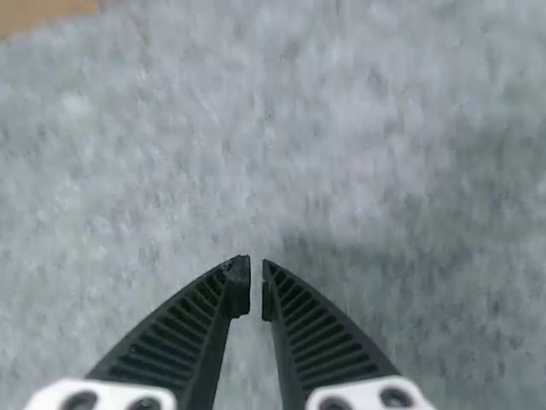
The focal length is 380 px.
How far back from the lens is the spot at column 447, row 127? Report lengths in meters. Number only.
0.161

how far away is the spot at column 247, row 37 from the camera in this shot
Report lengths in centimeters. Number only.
18.0

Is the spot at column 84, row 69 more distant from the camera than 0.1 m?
Yes.

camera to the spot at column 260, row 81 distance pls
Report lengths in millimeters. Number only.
173

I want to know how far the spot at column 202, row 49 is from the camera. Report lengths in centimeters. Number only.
18.0

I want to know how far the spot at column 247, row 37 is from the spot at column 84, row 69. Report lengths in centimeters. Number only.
7.8

